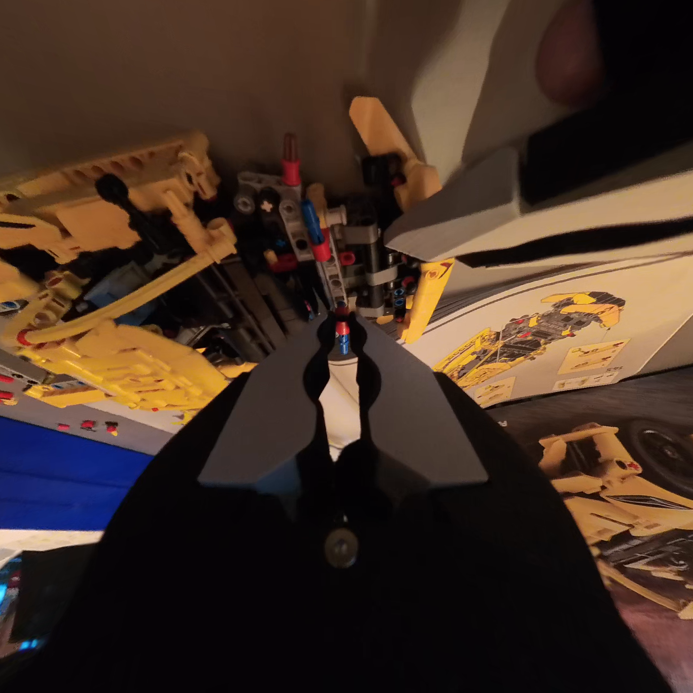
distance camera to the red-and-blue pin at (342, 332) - 0.142 m
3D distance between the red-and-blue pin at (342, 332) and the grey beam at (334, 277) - 0.026 m
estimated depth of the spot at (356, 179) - 0.125 m
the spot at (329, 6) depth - 0.085 m
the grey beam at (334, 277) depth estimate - 0.138 m
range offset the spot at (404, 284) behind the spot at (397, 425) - 0.067 m
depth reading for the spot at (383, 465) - 0.069 m
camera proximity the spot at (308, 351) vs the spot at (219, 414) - the spot at (219, 414)
